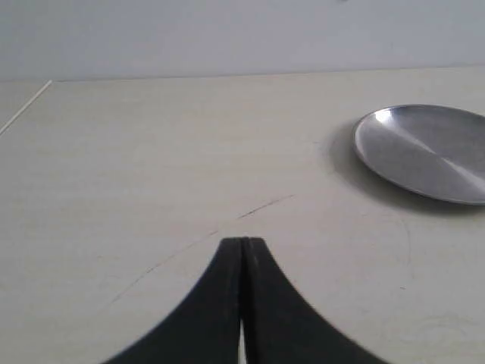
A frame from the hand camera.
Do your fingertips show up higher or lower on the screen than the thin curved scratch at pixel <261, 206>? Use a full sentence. In the picture, the fingertips appear lower than the thin curved scratch at pixel <261, 206>.
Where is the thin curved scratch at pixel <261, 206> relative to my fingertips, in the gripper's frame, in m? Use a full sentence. The hand-frame displacement from the fingertips to the thin curved scratch at pixel <261, 206> is 0.02 metres right, 0.10 metres down and 0.25 metres forward.
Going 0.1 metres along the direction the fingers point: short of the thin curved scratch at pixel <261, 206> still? yes
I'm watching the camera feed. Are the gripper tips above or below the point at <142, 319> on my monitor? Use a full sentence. The gripper tips appear above the point at <142, 319> in the image.
